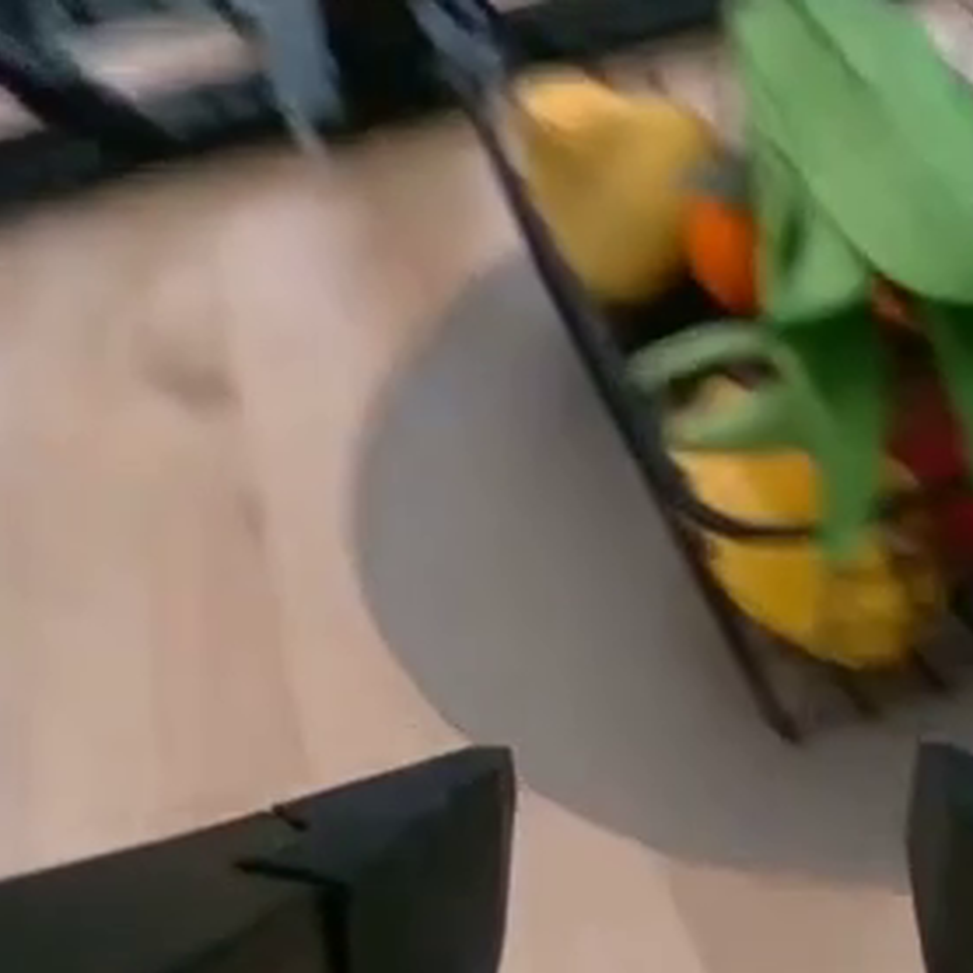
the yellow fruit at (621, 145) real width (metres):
0.06
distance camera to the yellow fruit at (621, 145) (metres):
0.39
